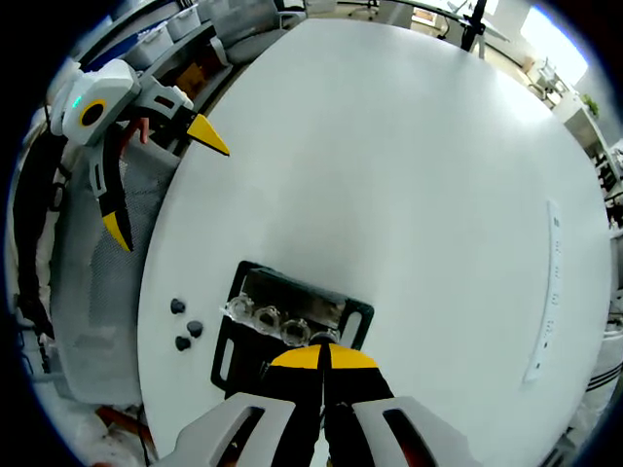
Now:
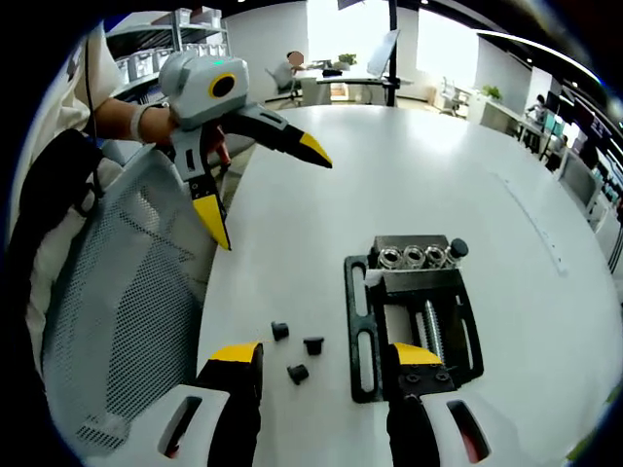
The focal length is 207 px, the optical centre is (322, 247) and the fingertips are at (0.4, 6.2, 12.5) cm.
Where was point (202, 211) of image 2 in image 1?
[109, 226]
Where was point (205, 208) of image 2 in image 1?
[110, 224]
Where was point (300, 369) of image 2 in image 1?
[183, 342]
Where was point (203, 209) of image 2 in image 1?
[109, 224]
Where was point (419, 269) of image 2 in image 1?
[269, 333]
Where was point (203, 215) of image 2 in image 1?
[108, 230]
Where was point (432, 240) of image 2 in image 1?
[315, 306]
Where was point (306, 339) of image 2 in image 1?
[192, 322]
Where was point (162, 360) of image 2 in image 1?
[123, 287]
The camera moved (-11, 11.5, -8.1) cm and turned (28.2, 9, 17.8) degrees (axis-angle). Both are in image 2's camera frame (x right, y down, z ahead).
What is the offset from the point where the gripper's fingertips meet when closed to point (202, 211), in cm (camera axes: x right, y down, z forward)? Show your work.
In image 1: (109, 226)
Lens distortion: too large to triangulate
Depth by eye: about 14.4 cm
Right of the camera: about -9.5 cm
Down from the camera: about -2.9 cm
From the fingertips = (right, down, depth) - fingertips = (-9.5, -2.9, 14.4) - (0.4, 6.2, 12.5) = (-9.9, -9.1, 1.9) cm
Between the fingers? no
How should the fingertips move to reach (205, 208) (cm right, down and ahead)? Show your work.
In image 1: (110, 224)
Lens distortion: too large to triangulate
Depth by eye: about 14.5 cm
Right of the camera: about -9.3 cm
Down from the camera: about -3.1 cm
From the fingertips = (right, down, depth) - fingertips = (-9.3, -3.1, 14.5) - (0.4, 6.2, 12.5) = (-9.7, -9.3, 2.0) cm
Between the fingers? no
